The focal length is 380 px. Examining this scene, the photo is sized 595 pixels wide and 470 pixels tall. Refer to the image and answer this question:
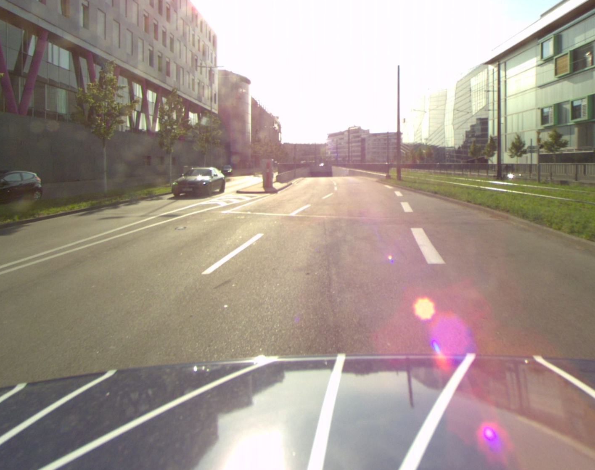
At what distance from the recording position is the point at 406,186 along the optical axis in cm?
1974

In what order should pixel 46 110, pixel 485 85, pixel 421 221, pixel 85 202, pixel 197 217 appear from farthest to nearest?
1. pixel 46 110
2. pixel 485 85
3. pixel 85 202
4. pixel 197 217
5. pixel 421 221

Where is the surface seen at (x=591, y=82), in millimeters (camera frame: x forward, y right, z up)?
(44759, 40021, 20301)

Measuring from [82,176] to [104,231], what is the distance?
94.7 ft

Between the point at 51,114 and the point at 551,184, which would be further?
the point at 51,114

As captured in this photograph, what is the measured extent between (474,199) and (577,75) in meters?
53.3

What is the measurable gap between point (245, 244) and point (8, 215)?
32.3 feet

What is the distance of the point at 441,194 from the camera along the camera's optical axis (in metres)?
14.5

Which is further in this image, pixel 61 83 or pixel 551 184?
pixel 61 83

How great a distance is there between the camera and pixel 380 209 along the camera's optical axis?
36.7ft

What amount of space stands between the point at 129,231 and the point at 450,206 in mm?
9062

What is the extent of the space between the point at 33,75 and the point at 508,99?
7349cm

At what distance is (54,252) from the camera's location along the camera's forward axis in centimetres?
837

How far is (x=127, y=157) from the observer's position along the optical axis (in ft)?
140

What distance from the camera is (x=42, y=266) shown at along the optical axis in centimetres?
723

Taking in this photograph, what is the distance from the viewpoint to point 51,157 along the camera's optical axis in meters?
31.3

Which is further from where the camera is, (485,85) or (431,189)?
(485,85)

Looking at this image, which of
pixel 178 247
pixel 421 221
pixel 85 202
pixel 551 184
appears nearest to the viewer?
pixel 178 247

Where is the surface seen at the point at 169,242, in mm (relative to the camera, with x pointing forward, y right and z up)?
(8891, -2692, -80)

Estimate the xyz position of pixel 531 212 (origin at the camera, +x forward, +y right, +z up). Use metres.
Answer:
(8.29, 5.43, 0.49)

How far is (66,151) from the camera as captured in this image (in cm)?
3302

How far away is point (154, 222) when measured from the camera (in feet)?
38.9

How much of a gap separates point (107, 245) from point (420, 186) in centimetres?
1412
